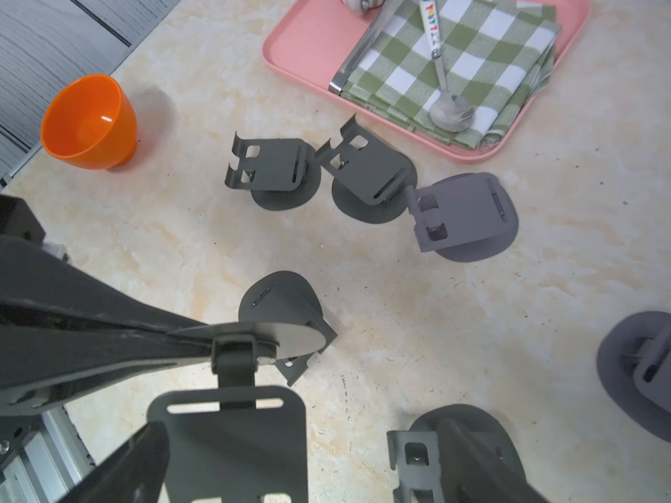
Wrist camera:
pre-approach TCP alignment for the dark phone stand located at (x=228, y=435): 28 millimetres left, then 8 millimetres down.
the dark phone stand located at (x=228, y=435) distance to camera: 102 millimetres.
